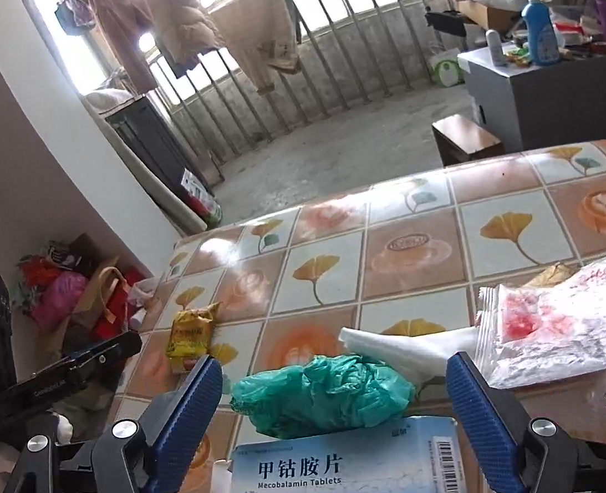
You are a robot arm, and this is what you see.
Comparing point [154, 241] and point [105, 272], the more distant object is point [154, 241].
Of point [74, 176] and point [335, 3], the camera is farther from point [335, 3].
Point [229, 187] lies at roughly 2020 mm from the camera.
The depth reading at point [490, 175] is 320 mm.
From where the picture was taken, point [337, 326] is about 284 mm away.
